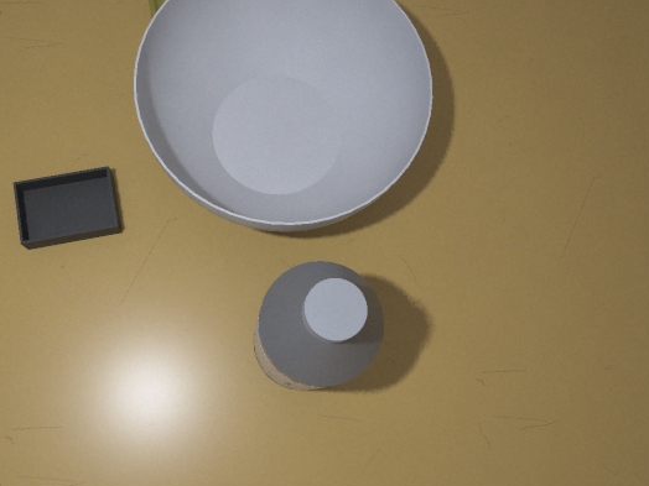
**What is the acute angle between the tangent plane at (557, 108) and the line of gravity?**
90°

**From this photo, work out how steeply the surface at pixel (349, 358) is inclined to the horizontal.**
57°

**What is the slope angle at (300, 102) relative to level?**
0°

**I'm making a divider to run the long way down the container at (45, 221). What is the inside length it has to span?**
66 mm

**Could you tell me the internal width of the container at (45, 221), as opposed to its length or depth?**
44 mm

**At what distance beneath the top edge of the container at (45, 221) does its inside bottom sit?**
16 mm

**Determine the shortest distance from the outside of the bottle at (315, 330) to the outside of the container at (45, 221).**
121 mm

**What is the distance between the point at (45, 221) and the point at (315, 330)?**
264 mm

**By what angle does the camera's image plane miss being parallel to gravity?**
74°

